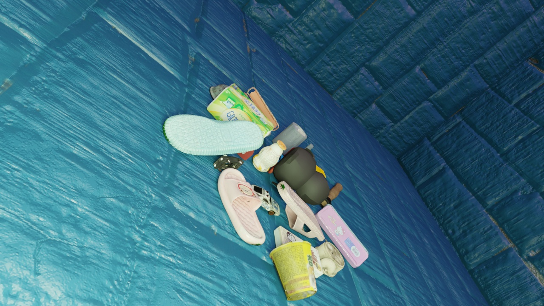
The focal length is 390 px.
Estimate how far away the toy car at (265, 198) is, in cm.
104.8
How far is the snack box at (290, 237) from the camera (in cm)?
100.5
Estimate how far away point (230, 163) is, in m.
1.01
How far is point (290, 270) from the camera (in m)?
0.82
